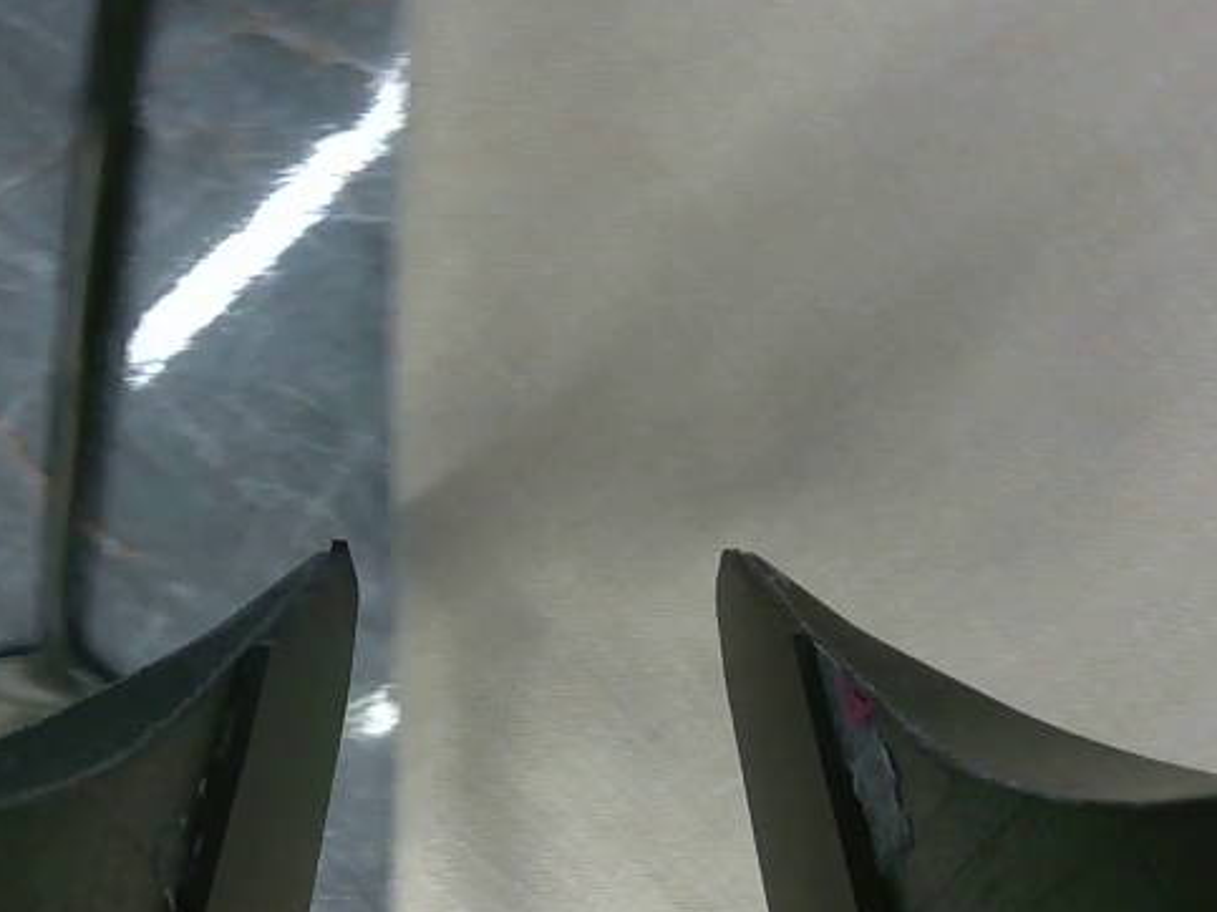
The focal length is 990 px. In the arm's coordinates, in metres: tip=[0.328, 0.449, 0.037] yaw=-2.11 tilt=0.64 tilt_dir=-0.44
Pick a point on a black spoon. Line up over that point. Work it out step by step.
Black spoon: pixel (6, 694)
Going straight down, the gripper lands at: (542, 539)
Error right in the image ≈ -0.103 m
Error up in the image ≈ -0.036 m
Image right, in the arm's axes = (cos(yaw), sin(yaw)) = (cos(-2.11), sin(-2.11)) = (-0.513, -0.858)
Image up, in the arm's axes = (-sin(yaw), cos(yaw)) = (0.858, -0.513)
Move = error right · image right + error up · image up = -0.103 · (-0.513, -0.858) + (-0.036) · (0.858, -0.513) = (0.022, 0.107) m
New position = tip + move = (0.328, 0.449) + (0.022, 0.107) = (0.350, 0.556) m
Distance to move = √(0.022² + 0.107²) = 0.109 m
Lined up before the move (within 0.02 m)? 0.109 ≥ 0.02, so no
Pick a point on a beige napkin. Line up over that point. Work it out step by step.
Beige napkin: pixel (880, 228)
Going straight down, the gripper lands at: (542, 539)
Error right in the image ≈ 0.051 m
Error up in the image ≈ 0.051 m
Image right, in the arm's axes = (cos(yaw), sin(yaw)) = (cos(-2.11), sin(-2.11)) = (-0.513, -0.858)
Image up, in the arm's axes = (-sin(yaw), cos(yaw)) = (0.858, -0.513)
Move = error right · image right + error up · image up = 0.051 · (-0.513, -0.858) + 0.051 · (0.858, -0.513) = (0.018, -0.070) m
New position = tip + move = (0.328, 0.449) + (0.018, -0.070) = (0.346, 0.379) m
Distance to move = √(0.018² + (-0.070)²) = 0.072 m
Lined up before the move (within 0.02 m)? 0.072 ≥ 0.02, so no
